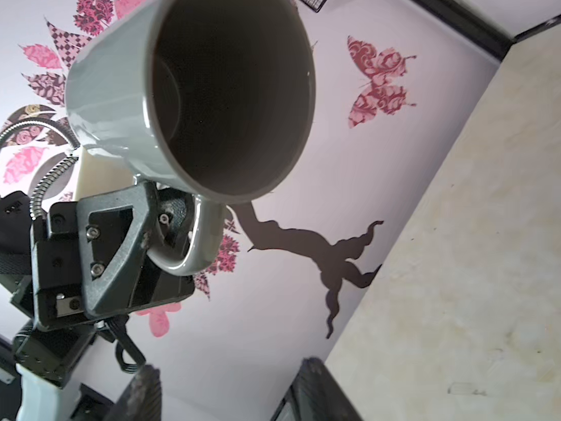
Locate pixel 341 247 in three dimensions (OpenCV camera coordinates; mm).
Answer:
(121, 70, 755)

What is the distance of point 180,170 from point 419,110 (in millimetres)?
737

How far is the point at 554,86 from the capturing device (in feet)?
1.767

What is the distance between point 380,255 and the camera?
2.508 ft

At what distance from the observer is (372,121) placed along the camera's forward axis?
2.432 feet

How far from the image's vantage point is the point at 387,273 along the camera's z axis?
66.0 cm

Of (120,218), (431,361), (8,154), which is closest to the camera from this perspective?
(120,218)

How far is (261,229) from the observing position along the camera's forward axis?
0.727 meters

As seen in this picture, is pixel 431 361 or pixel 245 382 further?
pixel 245 382

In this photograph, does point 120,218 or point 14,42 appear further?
point 14,42

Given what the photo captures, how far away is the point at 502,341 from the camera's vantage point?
410 millimetres

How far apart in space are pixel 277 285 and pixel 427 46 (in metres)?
0.562

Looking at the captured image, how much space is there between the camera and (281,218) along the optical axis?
0.731m

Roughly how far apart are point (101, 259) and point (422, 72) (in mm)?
746

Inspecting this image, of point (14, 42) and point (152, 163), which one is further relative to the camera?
point (14, 42)

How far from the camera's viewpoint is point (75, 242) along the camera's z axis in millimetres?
193

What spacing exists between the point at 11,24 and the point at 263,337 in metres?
0.797

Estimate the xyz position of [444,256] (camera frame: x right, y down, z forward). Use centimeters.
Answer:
(23.6, 6.0, 55.5)

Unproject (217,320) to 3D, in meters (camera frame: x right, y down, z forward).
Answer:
(-0.138, 0.215, 0.728)

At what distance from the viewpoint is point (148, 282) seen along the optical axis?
0.192 meters

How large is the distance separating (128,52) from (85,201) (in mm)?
116

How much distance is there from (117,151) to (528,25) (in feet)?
2.662

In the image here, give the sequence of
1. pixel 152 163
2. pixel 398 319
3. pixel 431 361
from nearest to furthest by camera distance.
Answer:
pixel 152 163, pixel 431 361, pixel 398 319
